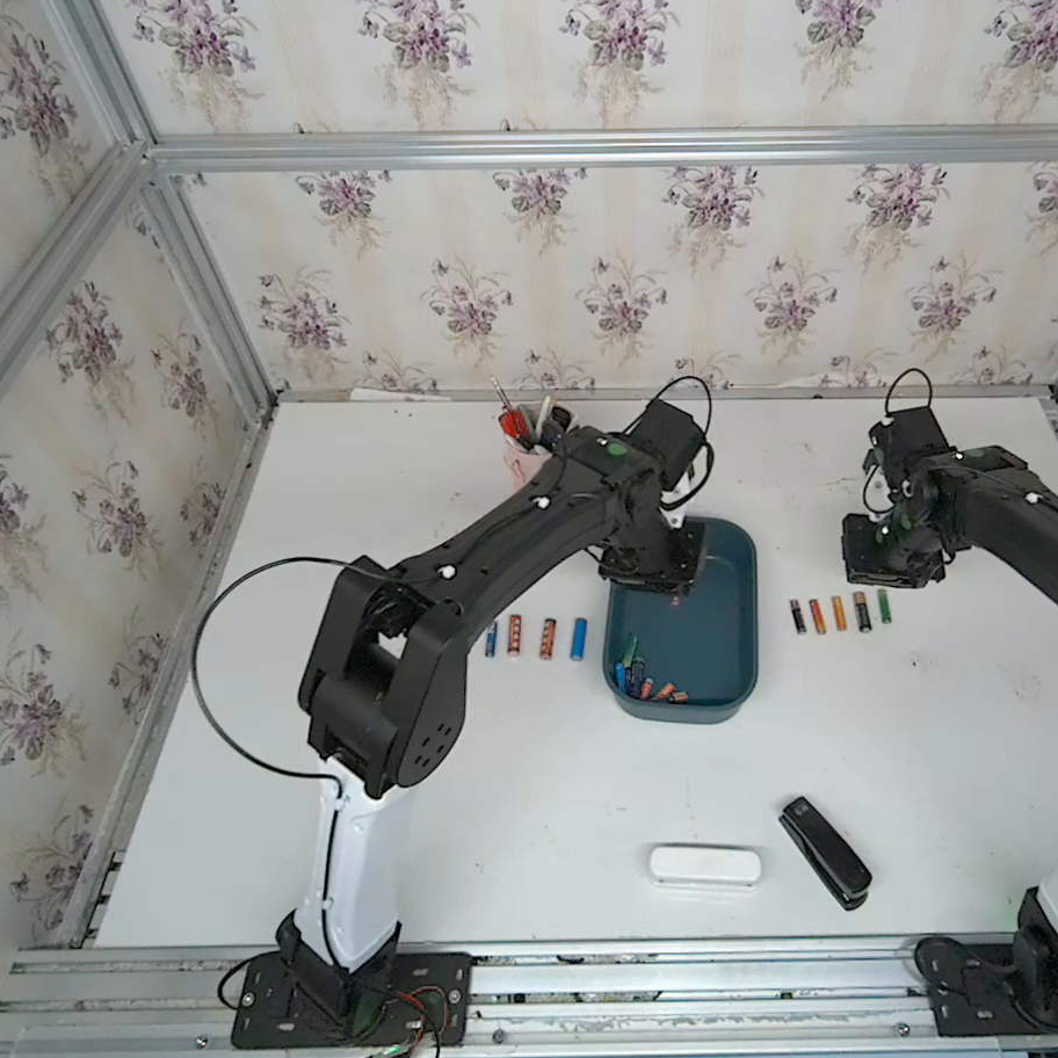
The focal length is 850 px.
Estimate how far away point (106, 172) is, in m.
0.895
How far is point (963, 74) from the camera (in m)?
0.937
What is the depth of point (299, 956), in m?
0.643
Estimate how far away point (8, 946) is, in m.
0.773
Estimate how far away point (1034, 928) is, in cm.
67.5
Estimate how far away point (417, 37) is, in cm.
89.8
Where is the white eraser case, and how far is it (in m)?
(664, 863), 0.798 m
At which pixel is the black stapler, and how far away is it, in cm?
(840, 869), 78.6 cm
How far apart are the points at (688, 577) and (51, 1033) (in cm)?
68.1
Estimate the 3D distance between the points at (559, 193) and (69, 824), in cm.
86.4
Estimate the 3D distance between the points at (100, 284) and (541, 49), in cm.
53.4
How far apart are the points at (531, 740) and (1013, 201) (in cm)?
87.1
